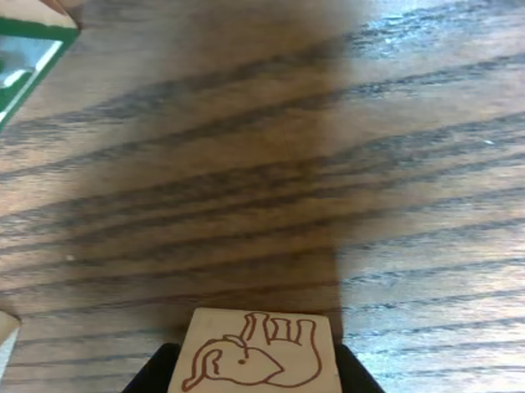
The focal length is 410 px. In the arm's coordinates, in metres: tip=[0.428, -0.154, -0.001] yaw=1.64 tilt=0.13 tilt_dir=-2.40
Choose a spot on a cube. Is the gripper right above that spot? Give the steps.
Cube: at (255, 389)
Going straight down, the gripper lands at: (241, 355)
Offset right in the picture ≈ 0.005 m
Offset up in the picture ≈ 0.013 m (measured in the arm's xy plane; from this camera angle, the point appears below the landing spot)
Picture right, in the arm's axes = (cos(yaw), sin(yaw)) = (cos(1.64), sin(1.64)) = (-0.069, 0.998)
Picture up, in the arm's axes = (-sin(yaw), cos(yaw)) = (-0.998, -0.069)
Move = offset right × picture right + offset up × picture up = 0.005 × (-0.069, 0.998) + 0.013 × (-0.998, -0.069) = (-0.013, 0.004) m
Goal = tip + move = (0.428, -0.154) + (-0.013, 0.004) = (0.415, -0.150) m
Length of the move = √((-0.013)² + 0.004²) = 0.014 m
Lined up (within 0.02 m)? 0.014 < 0.02, so yes
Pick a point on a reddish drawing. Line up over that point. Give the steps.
Reddish drawing: at (258, 356)
Going straight down, the gripper lands at: (241, 355)
Offset right in the picture ≈ 0.005 m
Offset up in the picture ≈ 0.014 m
Picture right, in the arm's axes = (cos(yaw), sin(yaw)) = (cos(1.64), sin(1.64)) = (-0.069, 0.998)
Picture up, in the arm's axes = (-sin(yaw), cos(yaw)) = (-0.998, -0.069)
Move = offset right × picture right + offset up × picture up = 0.005 × (-0.069, 0.998) + 0.014 × (-0.998, -0.069) = (-0.014, 0.004) m
Goal = tip + move = (0.428, -0.154) + (-0.014, 0.004) = (0.414, -0.150) m
Length of the move = √((-0.014)² + 0.004²) = 0.015 m
Lined up already (within 0.02 m)? 0.015 < 0.02, so yes
